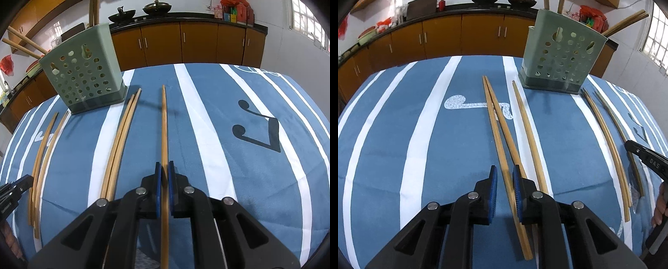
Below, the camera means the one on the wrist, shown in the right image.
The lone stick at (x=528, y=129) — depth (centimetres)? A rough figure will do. about 16 cm
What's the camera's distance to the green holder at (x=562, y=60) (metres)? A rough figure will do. about 0.18 m
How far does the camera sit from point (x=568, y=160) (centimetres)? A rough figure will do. about 15 cm
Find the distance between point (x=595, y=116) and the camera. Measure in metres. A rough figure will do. about 0.21 m
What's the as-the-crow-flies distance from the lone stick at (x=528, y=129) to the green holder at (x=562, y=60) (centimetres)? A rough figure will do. about 14 cm
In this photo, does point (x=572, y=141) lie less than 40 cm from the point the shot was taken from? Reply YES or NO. YES
